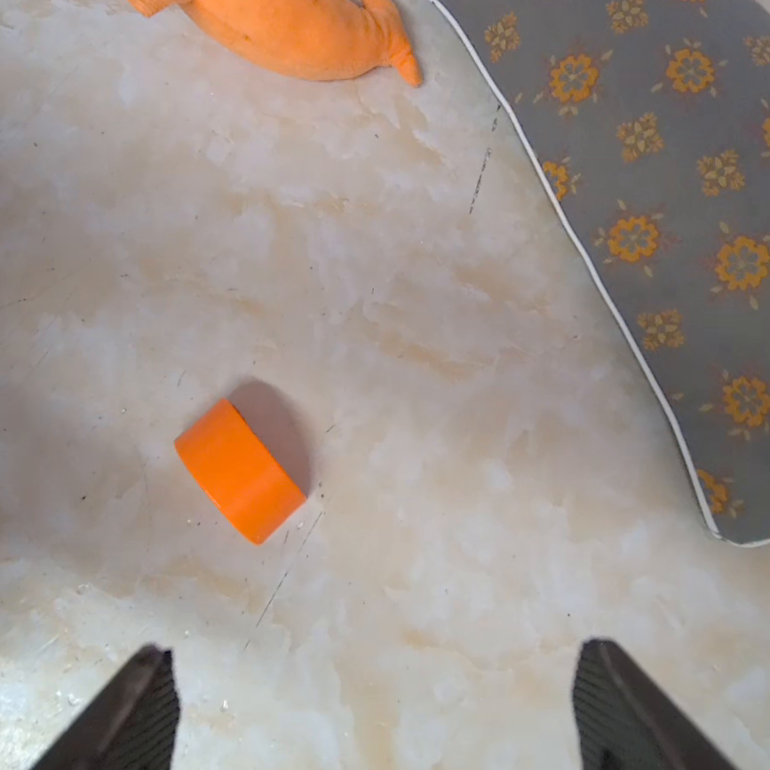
The real-world length of the orange cap comes to approximately 6.0 cm.
The orange cap is at a depth of 26.9 cm.
The true width of the orange cap is 3.1 cm.
